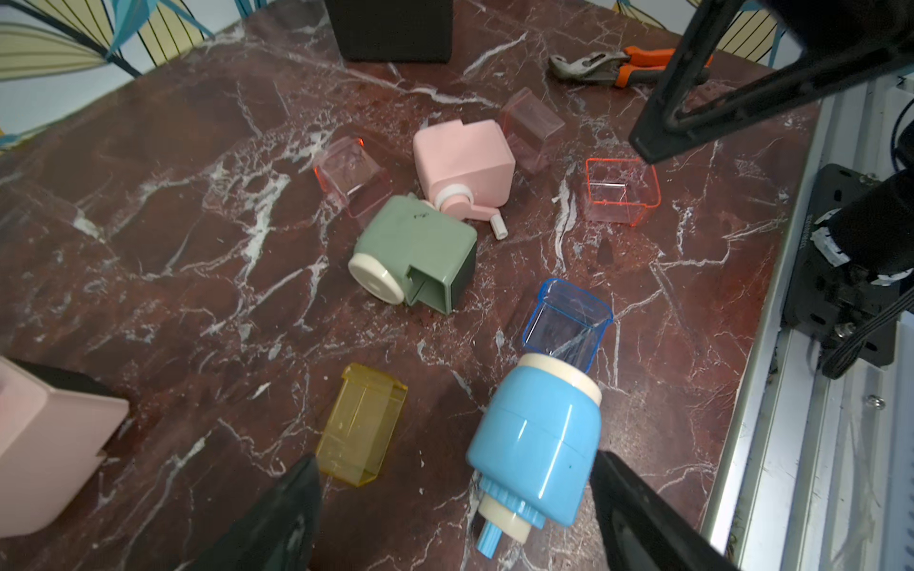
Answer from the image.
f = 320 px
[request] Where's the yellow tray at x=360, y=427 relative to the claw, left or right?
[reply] left
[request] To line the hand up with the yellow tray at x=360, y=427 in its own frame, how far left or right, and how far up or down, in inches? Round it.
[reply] left 2 in; down 3 in
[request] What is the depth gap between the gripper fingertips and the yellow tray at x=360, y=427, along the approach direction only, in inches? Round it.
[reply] roughly 3 in
